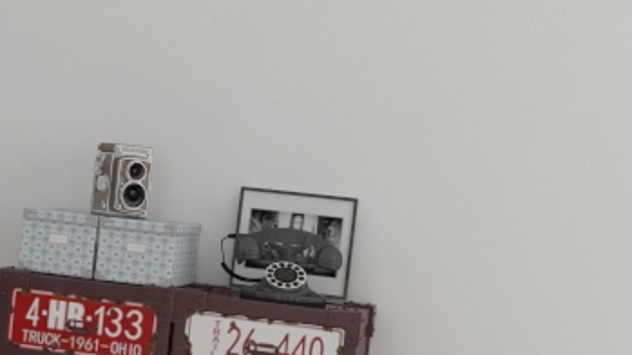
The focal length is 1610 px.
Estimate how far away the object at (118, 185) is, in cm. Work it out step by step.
Endpoints: (125, 143), (118, 216)
Real size ≈ 15.6 cm
Size in the image = √((125 - 118)² + (216 - 143)²) = 73 px
Depth = focal length × real size / size in the image = 1610 × 15.6 / 73 = 344.1 cm
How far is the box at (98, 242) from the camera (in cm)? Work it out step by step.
Endpoints: (21, 237), (197, 257)
Real size ≈ 37.9 cm
Size in the image = √((197 - 21)² + (257 - 237)²) = 177 px
Depth = focal length × real size / size in the image = 1610 × 37.9 / 177 = 344.7 cm
